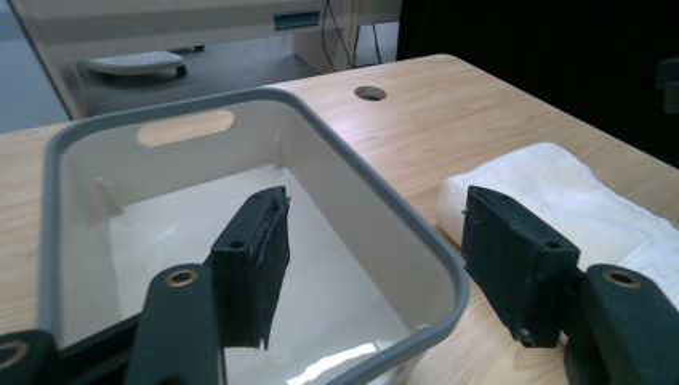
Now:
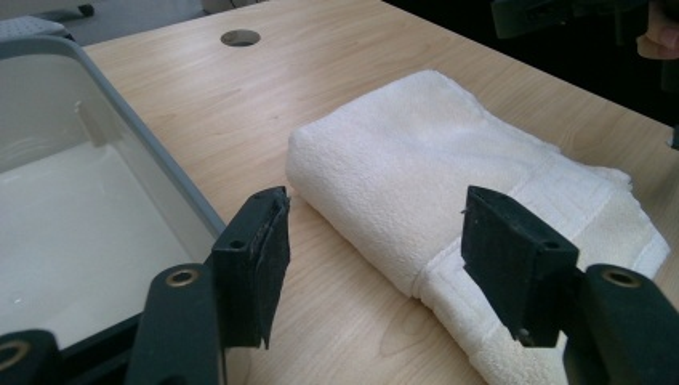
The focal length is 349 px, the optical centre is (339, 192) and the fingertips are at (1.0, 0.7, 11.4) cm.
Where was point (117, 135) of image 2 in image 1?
[295, 161]
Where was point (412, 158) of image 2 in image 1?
[548, 213]
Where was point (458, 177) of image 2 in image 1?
[589, 233]
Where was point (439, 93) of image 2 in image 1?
[560, 163]
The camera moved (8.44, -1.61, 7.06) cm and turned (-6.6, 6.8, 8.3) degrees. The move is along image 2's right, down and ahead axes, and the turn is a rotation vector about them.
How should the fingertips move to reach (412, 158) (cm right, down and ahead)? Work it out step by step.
In image 1: (548, 213)
Lens distortion: small
Corrected for the turn = (548, 213) rotated by (6.6, -6.8, -8.3) degrees = (494, 147)
Parallax in x = 494 - 412 = 82 px
Pixels from centre = 494 - 339 = 155 px
Depth = (focal length * move right - pixels from centre * move ahead) / parallax = (349 * 8.44 - 155 * 7.06) / 82 = (2945.56 - 1094.3) / 82 = 1851.26 / 82 = 22.6 cm
Right of the camera = (x - centre x) * depth / focal length = (412 - 339) * 22.6 / 349 = 4.7 cm
Down from the camera = (y - centre y) * depth / focal length = (158 - 192) * 22.6 / 349 = -2.2 cm
From the fingertips = (right, down, depth) - fingertips = (4.7, -2.2, 22.6) - (1.0, 0.7, 11.4) = (3.7, -2.9, 11.2) cm
Between the fingers? no
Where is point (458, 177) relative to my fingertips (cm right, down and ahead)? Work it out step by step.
In image 1: (589, 233)
Lens distortion: small
Corrected for the turn = (589, 233) rotated by (6.6, -6.8, -8.3) degrees = (531, 160)
Parallax in x = 531 - 458 = 73 px
Pixels from centre = 531 - 339 = 192 px
Depth = (focal length * move right - pixels from centre * move ahead) / parallax = (349 * 8.44 - 192 * 7.06) / 73 = (2945.56 - 1355.52) / 73 = 1590.04 / 73 = 21.8 cm
Right of the camera = (x - centre x) * depth / focal length = (458 - 339) * 21.8 / 349 = 7.4 cm
Down from the camera = (y - centre y) * depth / focal length = (177 - 192) * 21.8 / 349 = -0.9 cm
From the fingertips = (right, down, depth) - fingertips = (7.4, -0.9, 21.8) - (1.0, 0.7, 11.4) = (6.4, -1.6, 10.4) cm
Between the fingers? no
